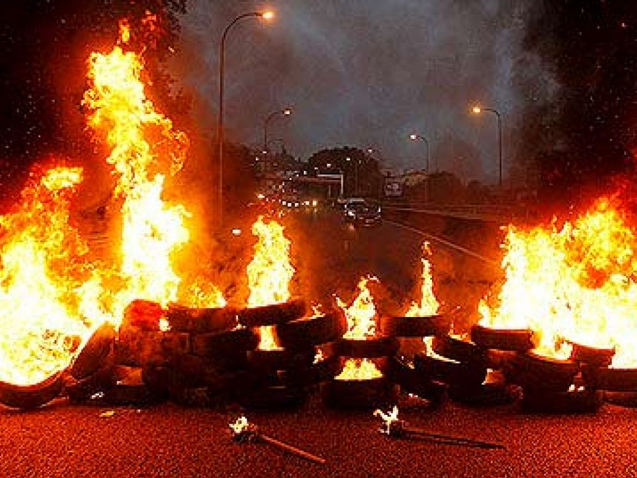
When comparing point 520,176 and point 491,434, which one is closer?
point 491,434

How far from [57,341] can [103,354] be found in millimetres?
997

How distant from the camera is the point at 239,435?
19.8 ft

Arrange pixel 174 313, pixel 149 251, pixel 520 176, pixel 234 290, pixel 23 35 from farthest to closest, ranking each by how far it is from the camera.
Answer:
1. pixel 520 176
2. pixel 234 290
3. pixel 23 35
4. pixel 149 251
5. pixel 174 313

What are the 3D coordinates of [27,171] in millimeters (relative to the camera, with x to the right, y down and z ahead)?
(-4348, -1010, 10175)

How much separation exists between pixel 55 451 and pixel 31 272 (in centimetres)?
334

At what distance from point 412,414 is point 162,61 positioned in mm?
29345

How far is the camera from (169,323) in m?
7.54

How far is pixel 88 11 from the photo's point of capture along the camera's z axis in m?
14.8

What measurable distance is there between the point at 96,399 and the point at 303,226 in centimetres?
3913

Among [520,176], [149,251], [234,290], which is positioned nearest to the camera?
[149,251]

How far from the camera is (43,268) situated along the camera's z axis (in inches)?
344

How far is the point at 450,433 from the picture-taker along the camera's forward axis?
609 cm

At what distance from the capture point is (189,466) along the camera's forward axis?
5.49 metres

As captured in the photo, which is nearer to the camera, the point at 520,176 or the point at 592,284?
the point at 592,284

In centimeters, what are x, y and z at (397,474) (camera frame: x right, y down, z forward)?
(64, 190, 513)

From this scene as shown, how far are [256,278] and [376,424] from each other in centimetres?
330

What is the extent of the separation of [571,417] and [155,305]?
4805 millimetres

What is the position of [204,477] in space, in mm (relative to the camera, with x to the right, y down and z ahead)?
(-905, 1913, 5231)

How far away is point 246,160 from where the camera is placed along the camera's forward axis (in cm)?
5307

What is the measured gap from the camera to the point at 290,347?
7.24 m

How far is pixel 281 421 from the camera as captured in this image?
6.59 metres

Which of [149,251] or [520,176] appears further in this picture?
[520,176]
